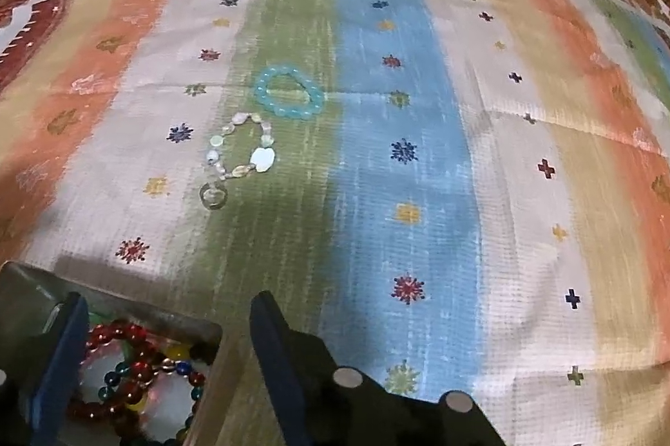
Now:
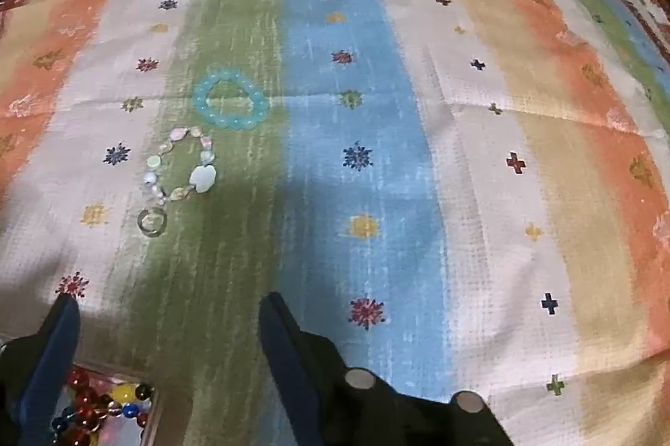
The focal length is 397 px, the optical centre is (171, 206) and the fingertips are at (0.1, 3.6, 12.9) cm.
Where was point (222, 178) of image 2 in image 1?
[280, 160]
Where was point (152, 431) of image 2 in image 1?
[207, 388]
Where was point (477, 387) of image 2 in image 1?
[502, 370]
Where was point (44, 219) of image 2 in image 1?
[106, 187]
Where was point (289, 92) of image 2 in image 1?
[343, 89]
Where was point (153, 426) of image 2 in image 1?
[208, 382]
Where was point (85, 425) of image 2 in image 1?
[140, 378]
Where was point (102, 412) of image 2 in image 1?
[156, 368]
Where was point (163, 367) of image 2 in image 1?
[219, 328]
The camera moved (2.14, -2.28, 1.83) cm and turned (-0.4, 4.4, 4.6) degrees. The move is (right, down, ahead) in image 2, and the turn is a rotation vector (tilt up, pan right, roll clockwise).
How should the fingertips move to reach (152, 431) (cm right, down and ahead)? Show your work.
Match in image 1: (207, 388)
Lens distortion: too large to triangulate
Depth by eye ~ 14.7 cm
Right of the camera ~ -0.8 cm
Down from the camera ~ 9.4 cm
From the fingertips = (right, down, depth) - fingertips = (-0.8, 9.4, 14.7) - (0.1, 3.6, 12.9) = (-0.9, 5.8, 1.8) cm
Between the fingers? no
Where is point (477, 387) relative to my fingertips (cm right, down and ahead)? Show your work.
Match in image 1: (502, 370)
Lens distortion: too large to triangulate
Depth by eye ~ 16.1 cm
Right of the camera ~ 17.9 cm
Down from the camera ~ 10.5 cm
From the fingertips = (right, down, depth) - fingertips = (17.9, 10.5, 16.1) - (0.1, 3.6, 12.9) = (17.8, 6.9, 3.2) cm
Between the fingers? no
